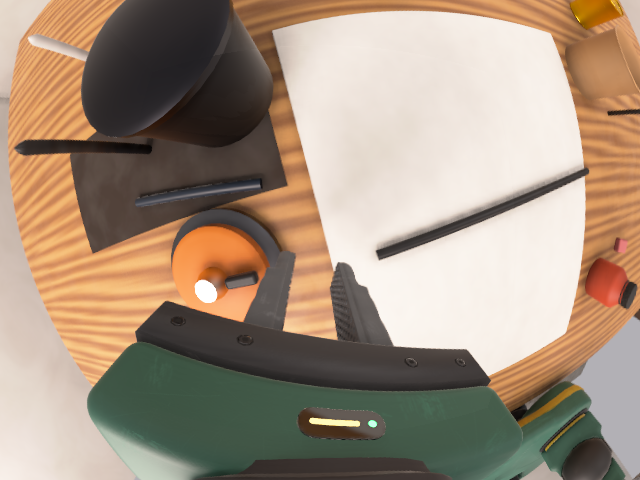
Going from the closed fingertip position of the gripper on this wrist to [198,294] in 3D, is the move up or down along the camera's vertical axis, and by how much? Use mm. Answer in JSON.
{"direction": "down", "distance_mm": 20}

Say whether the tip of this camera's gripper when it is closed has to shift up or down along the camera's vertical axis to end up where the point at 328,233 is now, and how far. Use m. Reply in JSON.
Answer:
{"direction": "up", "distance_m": 0.029}

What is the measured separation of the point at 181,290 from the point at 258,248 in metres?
0.088

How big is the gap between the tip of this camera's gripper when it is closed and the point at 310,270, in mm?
44

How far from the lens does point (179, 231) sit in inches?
8.24

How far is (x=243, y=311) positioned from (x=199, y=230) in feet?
0.263

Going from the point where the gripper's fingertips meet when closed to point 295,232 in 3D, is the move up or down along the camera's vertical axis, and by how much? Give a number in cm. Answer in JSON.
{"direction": "up", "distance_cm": 3.0}

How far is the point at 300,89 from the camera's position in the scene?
0.183m

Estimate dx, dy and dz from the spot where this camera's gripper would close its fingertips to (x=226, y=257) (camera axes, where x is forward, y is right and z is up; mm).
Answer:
(10, -72, 9)

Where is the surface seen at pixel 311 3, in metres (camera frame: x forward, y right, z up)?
(0.160, -0.008, 0.224)

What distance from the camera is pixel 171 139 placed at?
13.1 centimetres

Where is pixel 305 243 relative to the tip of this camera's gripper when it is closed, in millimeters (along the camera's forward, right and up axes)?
(37, -8, 21)

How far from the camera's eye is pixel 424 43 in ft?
0.543

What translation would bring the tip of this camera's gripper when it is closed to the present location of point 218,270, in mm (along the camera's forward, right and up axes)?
(9, -79, -2)

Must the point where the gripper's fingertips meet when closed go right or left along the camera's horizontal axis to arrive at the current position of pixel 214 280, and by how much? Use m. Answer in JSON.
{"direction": "left", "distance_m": 0.078}

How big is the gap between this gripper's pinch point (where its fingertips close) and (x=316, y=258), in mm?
41

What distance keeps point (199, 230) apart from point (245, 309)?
0.079 m

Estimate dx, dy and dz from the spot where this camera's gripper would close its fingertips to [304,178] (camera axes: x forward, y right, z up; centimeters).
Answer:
(2.2, -0.8, 7.6)

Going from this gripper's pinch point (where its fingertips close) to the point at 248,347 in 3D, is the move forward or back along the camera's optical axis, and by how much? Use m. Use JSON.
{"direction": "back", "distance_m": 0.124}

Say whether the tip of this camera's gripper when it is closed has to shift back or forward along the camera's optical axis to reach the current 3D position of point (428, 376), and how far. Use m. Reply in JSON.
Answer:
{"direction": "back", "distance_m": 0.123}
